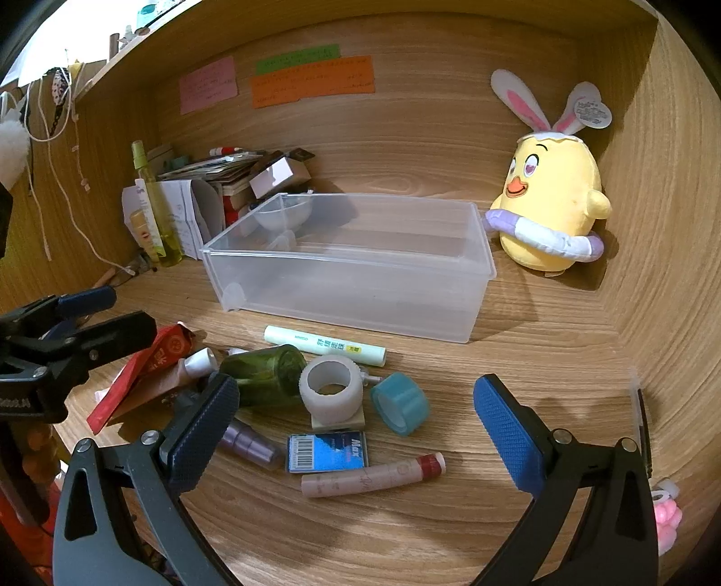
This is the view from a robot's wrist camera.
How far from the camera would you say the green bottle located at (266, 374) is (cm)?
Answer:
15.8 centimetres
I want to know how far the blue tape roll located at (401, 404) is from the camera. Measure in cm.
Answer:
14.8 centimetres
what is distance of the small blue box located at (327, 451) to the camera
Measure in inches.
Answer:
6.0 inches
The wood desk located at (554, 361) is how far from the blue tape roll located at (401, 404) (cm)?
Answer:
15.6 centimetres
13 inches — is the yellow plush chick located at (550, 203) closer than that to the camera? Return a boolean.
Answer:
true
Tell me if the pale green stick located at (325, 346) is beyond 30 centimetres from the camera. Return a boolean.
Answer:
false
